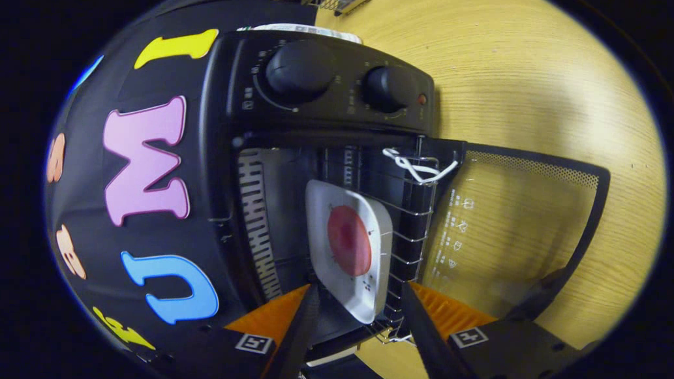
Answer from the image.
Please estimate how far the spot at pixel x=466, y=228 lies from the toaster oven located at x=321, y=96. Round it.
Approx. 18 centimeters
Please compute the straight-line distance between the spot at pixel x=413, y=137 and the spot at pixel x=337, y=349. Round it.
Approx. 26 centimeters
The spot at pixel x=501, y=184 is how far from the camera? Round it.
Approx. 14 centimeters
Need the farther of the spot at pixel x=413, y=137 and the toaster oven located at x=321, y=96 from the camera.
The spot at pixel x=413, y=137
distance from the spot at pixel x=399, y=139 to the spot at pixel x=501, y=184? Round it.
Approx. 10 centimeters
What's the distance from my viewpoint to the spot at pixel x=466, y=228? Round it.
Approx. 17 centimeters
How far does the spot at pixel x=399, y=139 lie from the point of view of this shot? Round it.
Approx. 15 centimeters
Please determine how far apart the spot at pixel x=404, y=149 and the spot at pixel x=513, y=136 are. Round it.
Approx. 10 centimeters
